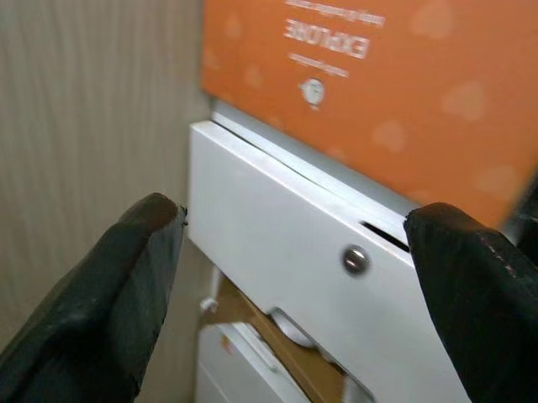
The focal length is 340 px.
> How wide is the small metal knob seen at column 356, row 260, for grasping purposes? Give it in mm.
19 mm
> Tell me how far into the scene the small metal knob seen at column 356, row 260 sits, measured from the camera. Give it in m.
0.228 m
